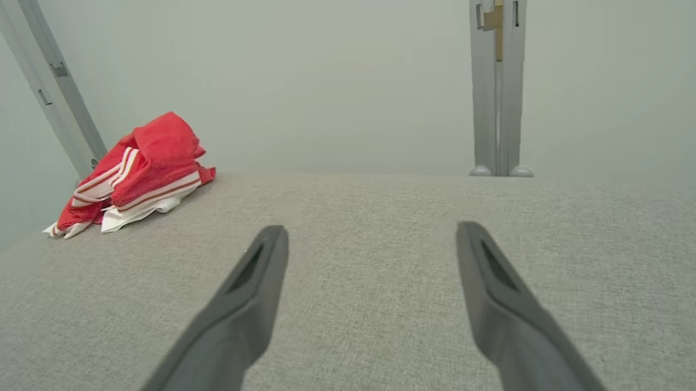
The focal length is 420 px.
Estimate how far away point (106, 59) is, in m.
0.96
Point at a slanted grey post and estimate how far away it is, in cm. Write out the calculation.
Location: (28, 26)
Edges: (5, 39), (45, 20)
Span in the image = sqrt((45 - 5)**2 + (39 - 20)**2) = 44 px
True span ~ 9.8 cm
Distance = focal length * true span / span in the image = 420 * 9.8 / 44 = 93.5 cm
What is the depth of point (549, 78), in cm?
62.8
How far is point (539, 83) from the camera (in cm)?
63.7
